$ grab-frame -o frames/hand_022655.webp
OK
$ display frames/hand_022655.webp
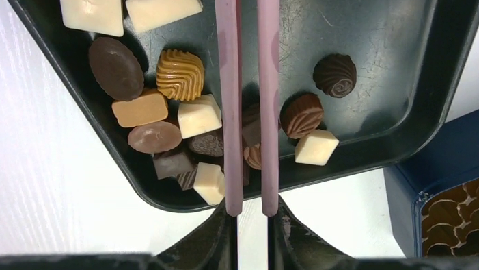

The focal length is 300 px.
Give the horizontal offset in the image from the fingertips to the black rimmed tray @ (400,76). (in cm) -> 11.0 to the right
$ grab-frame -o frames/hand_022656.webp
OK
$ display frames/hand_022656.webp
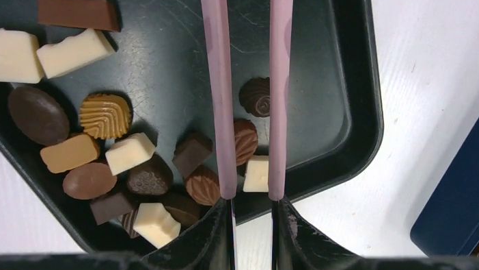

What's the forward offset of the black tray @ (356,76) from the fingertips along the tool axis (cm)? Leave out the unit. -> 10.3
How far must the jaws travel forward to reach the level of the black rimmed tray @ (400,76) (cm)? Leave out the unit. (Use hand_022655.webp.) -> 10.6
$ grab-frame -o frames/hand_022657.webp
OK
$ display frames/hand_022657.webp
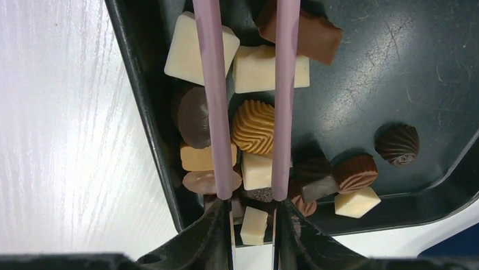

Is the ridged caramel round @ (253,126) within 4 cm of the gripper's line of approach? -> yes
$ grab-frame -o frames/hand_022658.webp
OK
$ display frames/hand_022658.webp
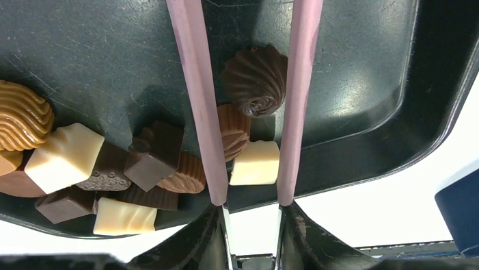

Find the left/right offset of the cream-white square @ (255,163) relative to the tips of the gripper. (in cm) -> 0.1 to the right
